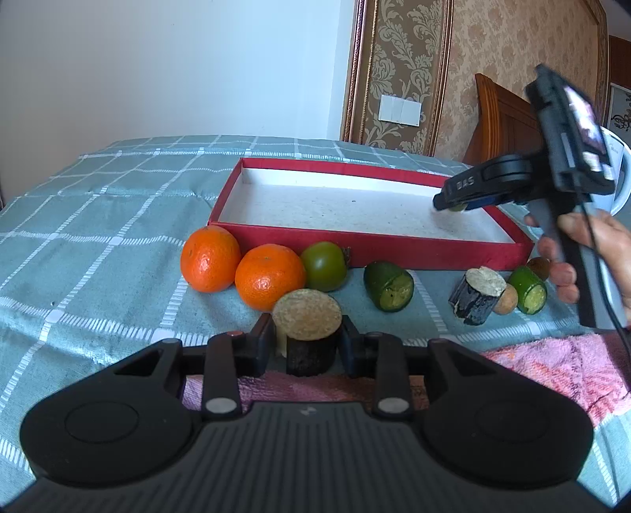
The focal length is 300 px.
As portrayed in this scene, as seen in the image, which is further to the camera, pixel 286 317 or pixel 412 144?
pixel 412 144

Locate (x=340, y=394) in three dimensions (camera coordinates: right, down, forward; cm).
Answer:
(1.5, 6.5, 12.0)

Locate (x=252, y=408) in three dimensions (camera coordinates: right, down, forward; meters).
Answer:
(-0.012, 0.036, 0.059)

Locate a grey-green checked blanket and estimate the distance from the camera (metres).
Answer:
(99, 245), 0.221 metres

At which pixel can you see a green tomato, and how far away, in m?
(324,266), 0.191 m

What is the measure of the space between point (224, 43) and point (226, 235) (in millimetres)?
795

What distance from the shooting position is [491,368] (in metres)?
0.069

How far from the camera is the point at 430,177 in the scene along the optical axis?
389 millimetres

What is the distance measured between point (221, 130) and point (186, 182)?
0.545 m

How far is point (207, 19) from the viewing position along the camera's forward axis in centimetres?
62.2

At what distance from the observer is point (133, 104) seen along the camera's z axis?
0.683 meters

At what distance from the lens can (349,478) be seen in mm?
39

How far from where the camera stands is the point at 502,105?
0.963m

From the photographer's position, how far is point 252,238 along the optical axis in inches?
8.36

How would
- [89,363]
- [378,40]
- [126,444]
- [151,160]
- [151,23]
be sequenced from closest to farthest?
1. [126,444]
2. [89,363]
3. [151,160]
4. [151,23]
5. [378,40]

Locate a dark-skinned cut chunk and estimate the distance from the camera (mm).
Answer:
[475,296], 178 mm

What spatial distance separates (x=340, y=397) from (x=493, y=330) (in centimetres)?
13.5

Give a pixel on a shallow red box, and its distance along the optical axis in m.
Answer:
[371, 247], 0.223 m

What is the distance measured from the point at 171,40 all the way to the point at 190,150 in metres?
0.473

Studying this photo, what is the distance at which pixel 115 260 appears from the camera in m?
0.207

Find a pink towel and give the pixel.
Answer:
(560, 371)

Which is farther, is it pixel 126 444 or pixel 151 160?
pixel 151 160
